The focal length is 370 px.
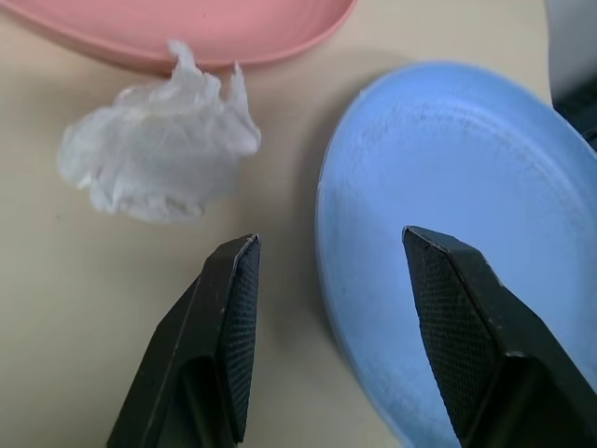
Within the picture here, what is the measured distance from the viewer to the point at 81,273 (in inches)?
4.79

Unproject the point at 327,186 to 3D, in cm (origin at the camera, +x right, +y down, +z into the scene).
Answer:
(1.3, -1.4, 15.3)

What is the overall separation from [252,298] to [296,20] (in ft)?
0.549

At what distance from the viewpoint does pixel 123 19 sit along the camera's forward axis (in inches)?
5.98

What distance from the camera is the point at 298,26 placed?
0.195 metres

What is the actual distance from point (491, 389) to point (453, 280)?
0.065ft

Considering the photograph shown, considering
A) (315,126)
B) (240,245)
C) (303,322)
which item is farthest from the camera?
(315,126)

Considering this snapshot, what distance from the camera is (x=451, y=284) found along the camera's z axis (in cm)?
7.3

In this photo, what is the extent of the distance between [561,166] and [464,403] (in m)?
0.229

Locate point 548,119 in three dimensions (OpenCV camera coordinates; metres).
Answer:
(0.159, -0.064, 0.231)

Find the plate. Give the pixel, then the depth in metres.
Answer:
(467,186), 0.207 metres

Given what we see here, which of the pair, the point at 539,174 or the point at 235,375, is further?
the point at 539,174

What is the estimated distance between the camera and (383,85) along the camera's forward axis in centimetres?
18.6

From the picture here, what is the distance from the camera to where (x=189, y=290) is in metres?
0.070

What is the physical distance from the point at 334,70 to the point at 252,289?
150 mm

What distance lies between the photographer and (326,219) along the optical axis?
14.7cm

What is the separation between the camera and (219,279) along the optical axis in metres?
0.072

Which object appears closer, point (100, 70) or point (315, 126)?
point (100, 70)
